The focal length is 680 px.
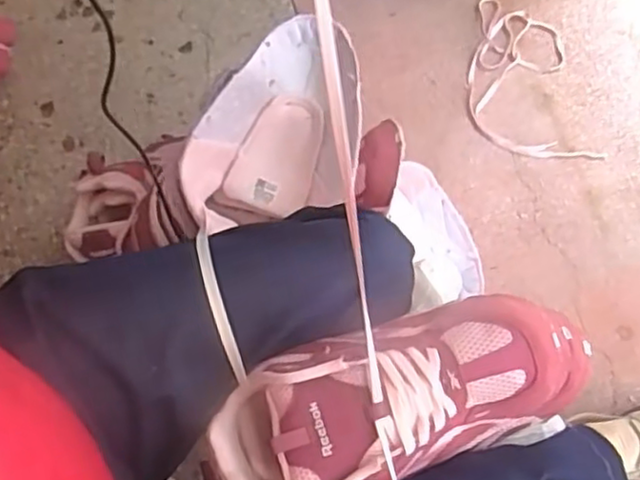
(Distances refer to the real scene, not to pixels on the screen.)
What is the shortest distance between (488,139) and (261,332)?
26.04 inches

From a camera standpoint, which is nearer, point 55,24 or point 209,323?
point 209,323

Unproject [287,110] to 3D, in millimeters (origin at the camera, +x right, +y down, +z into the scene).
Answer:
(-33, -131, 692)

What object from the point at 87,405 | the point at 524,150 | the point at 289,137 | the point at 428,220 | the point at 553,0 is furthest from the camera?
the point at 553,0

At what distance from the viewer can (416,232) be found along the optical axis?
891mm

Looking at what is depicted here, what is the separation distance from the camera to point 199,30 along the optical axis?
1068 millimetres

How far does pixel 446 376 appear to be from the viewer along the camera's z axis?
46.1 centimetres

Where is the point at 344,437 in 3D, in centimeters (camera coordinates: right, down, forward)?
(1.6, 12.7, 43.8)

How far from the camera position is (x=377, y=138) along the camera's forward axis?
72.6 centimetres

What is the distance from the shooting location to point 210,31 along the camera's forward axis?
1.07m

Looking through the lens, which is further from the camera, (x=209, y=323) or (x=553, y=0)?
(x=553, y=0)

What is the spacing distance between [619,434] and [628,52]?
2.131 ft

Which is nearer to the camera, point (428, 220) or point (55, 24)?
point (428, 220)

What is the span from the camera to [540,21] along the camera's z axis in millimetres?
1101

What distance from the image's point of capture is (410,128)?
3.323ft

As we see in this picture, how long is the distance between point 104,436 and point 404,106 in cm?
71.5

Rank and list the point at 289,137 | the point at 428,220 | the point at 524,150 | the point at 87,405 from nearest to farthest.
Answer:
the point at 87,405 → the point at 289,137 → the point at 428,220 → the point at 524,150

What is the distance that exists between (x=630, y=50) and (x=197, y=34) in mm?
709

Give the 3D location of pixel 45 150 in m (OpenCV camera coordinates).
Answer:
(-0.402, -0.131, 1.020)

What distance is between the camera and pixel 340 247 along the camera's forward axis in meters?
0.51

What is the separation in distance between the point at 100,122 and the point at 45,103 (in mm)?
101

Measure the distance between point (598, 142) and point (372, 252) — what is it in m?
0.67

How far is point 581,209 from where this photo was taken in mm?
1004
